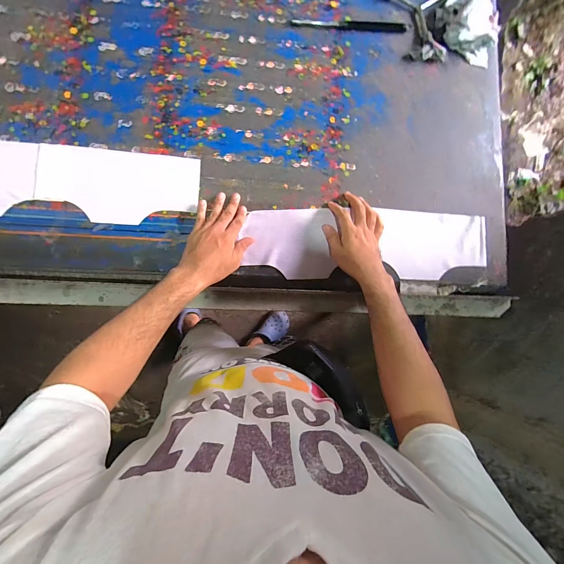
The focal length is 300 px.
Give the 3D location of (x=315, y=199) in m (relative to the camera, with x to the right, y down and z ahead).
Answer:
(0.068, -0.166, 0.593)

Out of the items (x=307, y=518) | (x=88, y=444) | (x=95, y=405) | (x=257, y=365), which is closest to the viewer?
(x=307, y=518)

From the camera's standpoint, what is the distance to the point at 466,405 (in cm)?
123.8

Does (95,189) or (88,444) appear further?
(95,189)

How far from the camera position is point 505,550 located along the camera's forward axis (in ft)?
0.796

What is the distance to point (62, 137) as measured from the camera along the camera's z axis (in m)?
0.553

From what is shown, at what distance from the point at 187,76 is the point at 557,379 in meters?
1.358

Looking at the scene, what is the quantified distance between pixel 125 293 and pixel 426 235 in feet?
1.982

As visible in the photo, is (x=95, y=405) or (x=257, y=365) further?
(x=257, y=365)

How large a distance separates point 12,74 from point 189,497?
30.77 inches

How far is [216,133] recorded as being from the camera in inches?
23.07

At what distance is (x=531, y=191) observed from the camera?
4.342 feet

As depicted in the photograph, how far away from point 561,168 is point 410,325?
1477 mm

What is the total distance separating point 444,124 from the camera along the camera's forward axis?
2.121 feet

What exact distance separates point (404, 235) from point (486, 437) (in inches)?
39.91

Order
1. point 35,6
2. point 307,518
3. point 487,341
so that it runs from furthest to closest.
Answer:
point 487,341
point 35,6
point 307,518

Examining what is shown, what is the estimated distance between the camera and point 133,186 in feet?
1.844

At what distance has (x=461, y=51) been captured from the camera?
66.5 cm

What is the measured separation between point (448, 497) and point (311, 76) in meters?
0.727

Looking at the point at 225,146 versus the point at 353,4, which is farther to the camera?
the point at 353,4

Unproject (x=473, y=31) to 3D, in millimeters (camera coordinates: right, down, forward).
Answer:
(411, -538, 638)

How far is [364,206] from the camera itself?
0.568 metres

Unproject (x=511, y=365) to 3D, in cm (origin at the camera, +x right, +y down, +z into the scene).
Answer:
(88.3, 32.1, 114.2)
